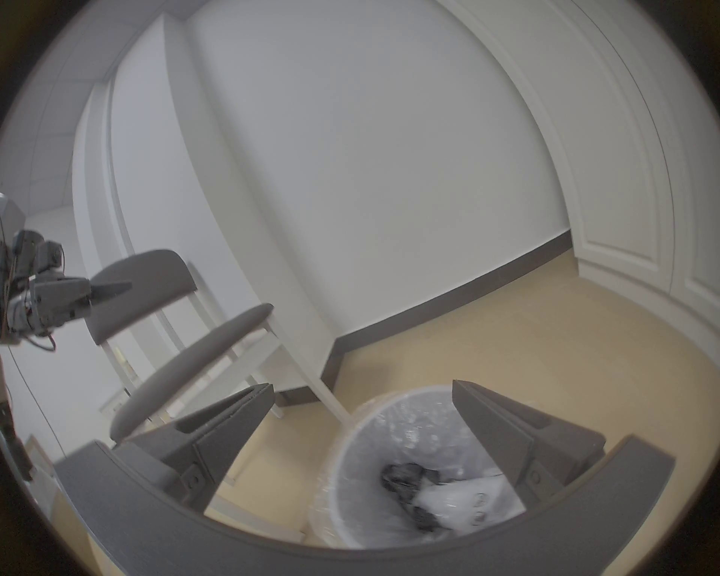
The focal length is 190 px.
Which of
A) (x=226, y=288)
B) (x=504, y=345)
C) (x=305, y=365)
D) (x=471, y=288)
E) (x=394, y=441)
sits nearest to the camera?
(x=394, y=441)

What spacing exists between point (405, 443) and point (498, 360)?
40.5cm

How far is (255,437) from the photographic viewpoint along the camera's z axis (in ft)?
2.023

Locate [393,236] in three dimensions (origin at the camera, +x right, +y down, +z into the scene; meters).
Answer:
(0.131, -0.202, 0.732)

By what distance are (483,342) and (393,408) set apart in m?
0.465

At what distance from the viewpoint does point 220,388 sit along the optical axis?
0.859 feet

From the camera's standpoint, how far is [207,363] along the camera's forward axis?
0.244 metres

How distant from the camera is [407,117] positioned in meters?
0.571

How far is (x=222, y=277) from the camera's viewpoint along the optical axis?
1.834ft

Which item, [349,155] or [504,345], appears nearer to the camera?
[504,345]

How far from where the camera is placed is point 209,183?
0.507 metres

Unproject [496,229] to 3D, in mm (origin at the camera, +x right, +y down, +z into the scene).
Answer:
(553, -240, 672)

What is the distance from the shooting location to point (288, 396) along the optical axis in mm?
717

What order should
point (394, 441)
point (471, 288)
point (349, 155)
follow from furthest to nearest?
point (471, 288) > point (349, 155) > point (394, 441)

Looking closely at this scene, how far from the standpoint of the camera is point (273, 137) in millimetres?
638

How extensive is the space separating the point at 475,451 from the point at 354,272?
0.692 m

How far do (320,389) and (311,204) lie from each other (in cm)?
65.2

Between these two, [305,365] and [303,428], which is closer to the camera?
[305,365]

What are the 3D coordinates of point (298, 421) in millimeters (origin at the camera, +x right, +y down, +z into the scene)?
(-230, 495, 624)

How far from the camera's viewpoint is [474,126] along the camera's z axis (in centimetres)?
54.6

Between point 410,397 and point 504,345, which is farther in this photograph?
point 504,345

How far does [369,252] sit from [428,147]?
466 mm

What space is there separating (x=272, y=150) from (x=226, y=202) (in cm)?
30.5
